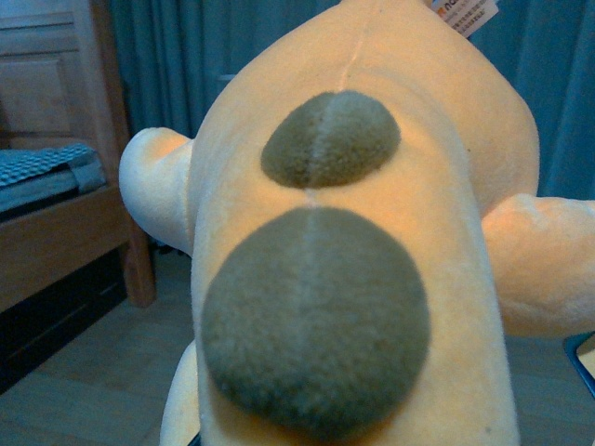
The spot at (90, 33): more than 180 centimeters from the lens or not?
no
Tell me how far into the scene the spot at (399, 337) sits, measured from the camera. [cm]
Approximately 6.0 centimeters.
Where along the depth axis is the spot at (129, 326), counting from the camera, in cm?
106.6 centimeters, roughly.
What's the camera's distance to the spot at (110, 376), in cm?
About 89.6 centimeters.
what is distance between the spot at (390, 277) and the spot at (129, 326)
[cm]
About 115.5 centimeters apart.
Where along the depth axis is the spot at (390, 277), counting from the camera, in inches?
The camera is 2.5 inches from the spot at (390, 277).
